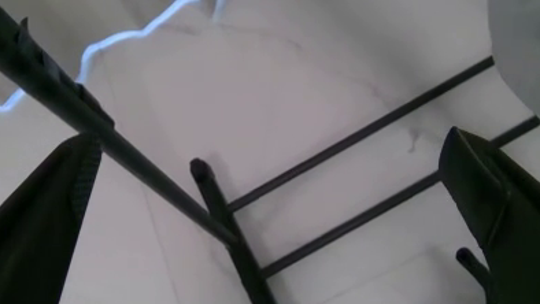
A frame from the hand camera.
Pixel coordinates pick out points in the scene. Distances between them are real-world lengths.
Operator: distance between point column 340, row 184 and point column 158, row 232? Tell me briefly.
Robot: Looks like 0.372 m.
Operator: distance camera point column 158, row 232
Tell me briefly.
Robot: Somewhere near 0.882 m.
Operator: is point column 91, row 290 further away than 2 m from cam
Robot: no
Operator: Which lies at the greater depth: point column 340, row 184 or point column 252, row 82? Answer in a sentence.
Robot: The farther one is point column 252, row 82.
Operator: Could you tell me how far apart point column 347, row 134 and point column 252, row 82 really are? Tell me briefly.
Robot: Looks like 0.247 m.
Operator: Point column 410, row 201: more than 0.5 m from the lens or not?
Robot: yes
Operator: Please determine how far apart point column 283, row 173 and point column 91, row 290 are. Tell me briefly.
Robot: 0.449 m
Operator: What depth does the camera see point column 347, row 134 at? Tell me briefly.
Robot: Close to 0.877 m.
